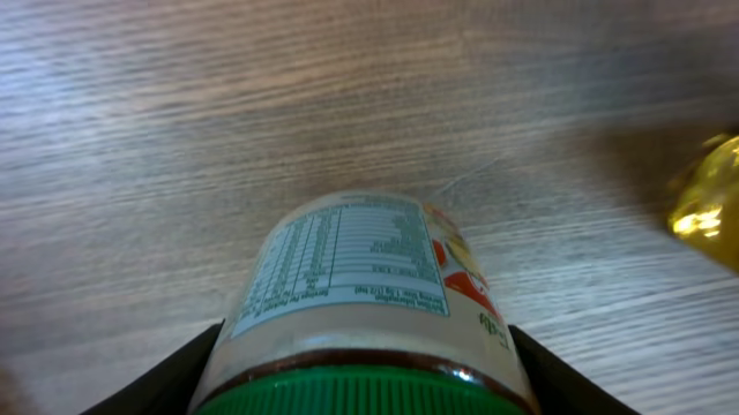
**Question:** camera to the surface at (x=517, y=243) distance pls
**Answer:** Roughly 16.6 centimetres.

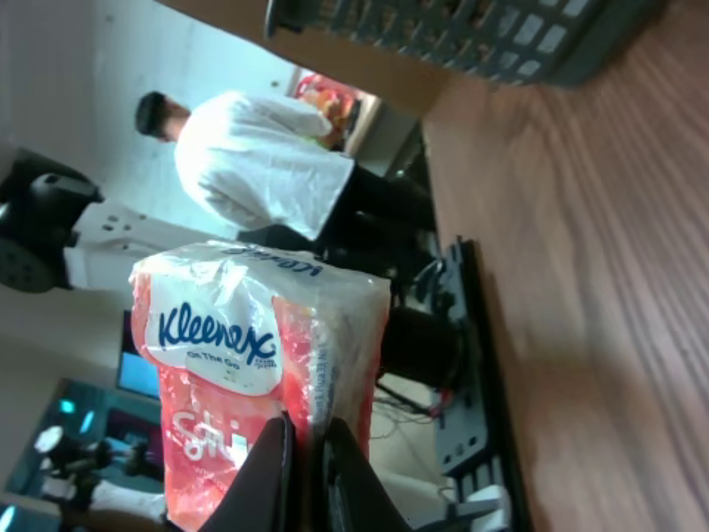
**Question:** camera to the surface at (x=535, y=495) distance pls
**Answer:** Roughly 33.7 centimetres.

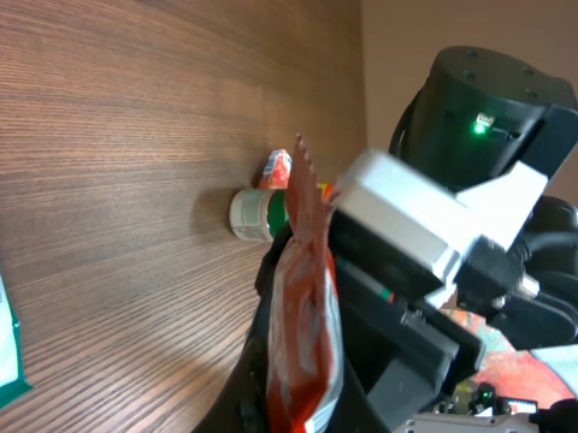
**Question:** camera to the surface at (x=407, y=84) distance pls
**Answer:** Roughly 90.0 centimetres.

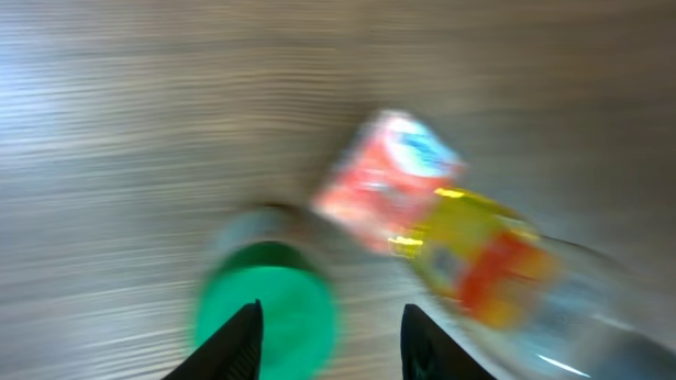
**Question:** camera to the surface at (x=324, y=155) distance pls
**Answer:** Roughly 22.1 centimetres.

